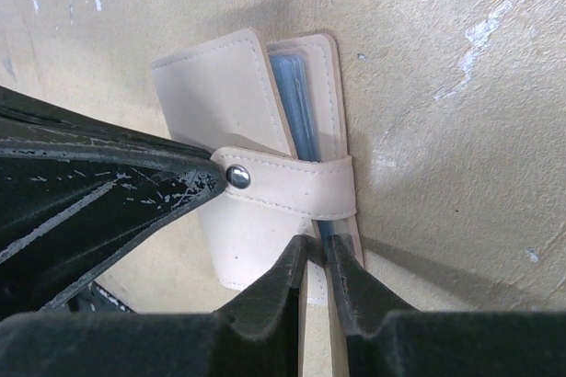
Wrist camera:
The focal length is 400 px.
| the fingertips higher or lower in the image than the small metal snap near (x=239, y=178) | lower |
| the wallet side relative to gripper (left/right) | left |
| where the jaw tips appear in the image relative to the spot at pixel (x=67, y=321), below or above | above |
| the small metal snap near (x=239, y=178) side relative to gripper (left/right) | left |
